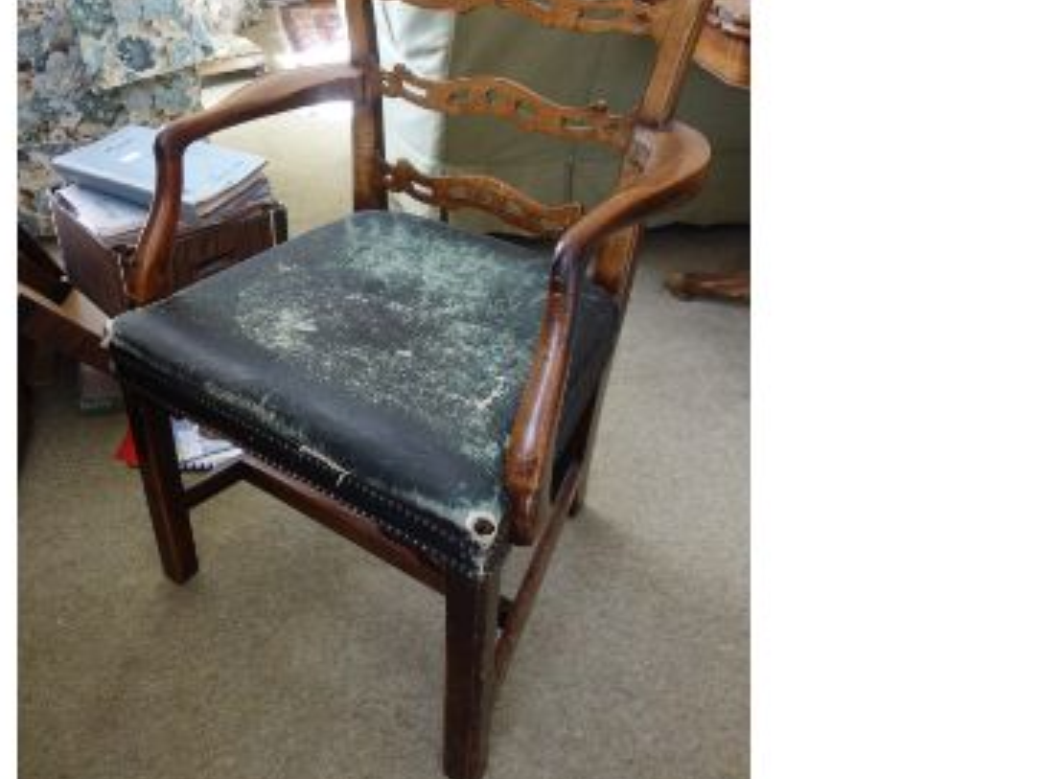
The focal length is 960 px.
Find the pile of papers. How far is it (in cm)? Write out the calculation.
Position in the image: (133, 182)
Endpoints: (58, 191), (266, 182)
Apparent size = √((266 − 58)² + (191 − 182)²) = 208 px
Actual size ≈ 33.9 cm
Depth = focal length × actual size / apparent size = 960 × 33.9 / 208 = 156.5 cm
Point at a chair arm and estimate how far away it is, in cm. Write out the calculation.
Position in the image: (567, 277)
Endpoints: (513, 538), (665, 125)
Apparent size = √((665 − 513)² + (538 − 125)²) = 440 px
Actual size ≈ 41.1 cm
Depth = focal length × actual size / apparent size = 960 × 41.1 / 440 = 89.7 cm
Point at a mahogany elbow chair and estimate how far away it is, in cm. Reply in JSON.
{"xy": [421, 306], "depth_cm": 114.9}
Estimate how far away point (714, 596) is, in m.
1.357
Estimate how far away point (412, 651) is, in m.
1.291
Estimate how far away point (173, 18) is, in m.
2.246
